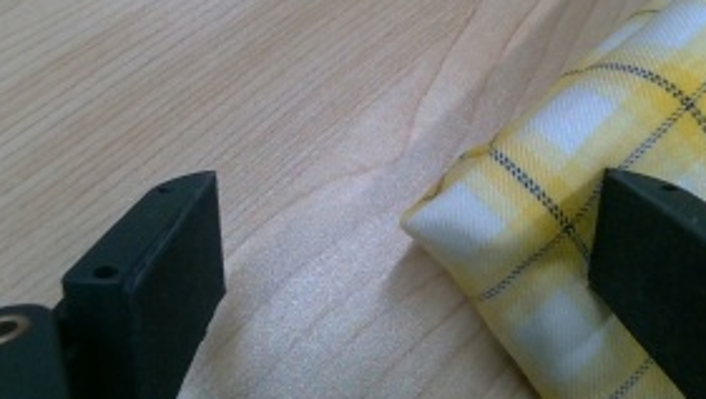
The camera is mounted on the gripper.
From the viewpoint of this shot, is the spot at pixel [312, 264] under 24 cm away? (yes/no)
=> yes
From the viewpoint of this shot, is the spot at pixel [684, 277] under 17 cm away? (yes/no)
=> yes
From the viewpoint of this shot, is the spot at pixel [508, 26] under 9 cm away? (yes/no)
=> no
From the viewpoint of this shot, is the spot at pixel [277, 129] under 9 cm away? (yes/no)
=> no
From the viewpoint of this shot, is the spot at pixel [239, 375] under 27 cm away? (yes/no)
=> yes
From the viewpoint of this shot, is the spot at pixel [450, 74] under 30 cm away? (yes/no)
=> yes
